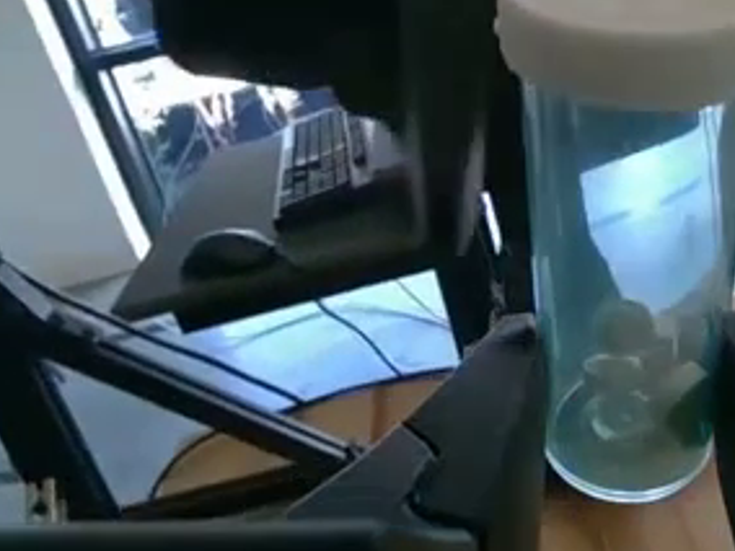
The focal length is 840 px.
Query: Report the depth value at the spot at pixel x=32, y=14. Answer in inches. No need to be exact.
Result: 134
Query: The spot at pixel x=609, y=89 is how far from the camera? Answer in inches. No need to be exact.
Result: 3
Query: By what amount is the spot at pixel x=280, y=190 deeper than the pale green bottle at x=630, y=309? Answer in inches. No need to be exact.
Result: 43
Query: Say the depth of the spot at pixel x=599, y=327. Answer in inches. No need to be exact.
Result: 3
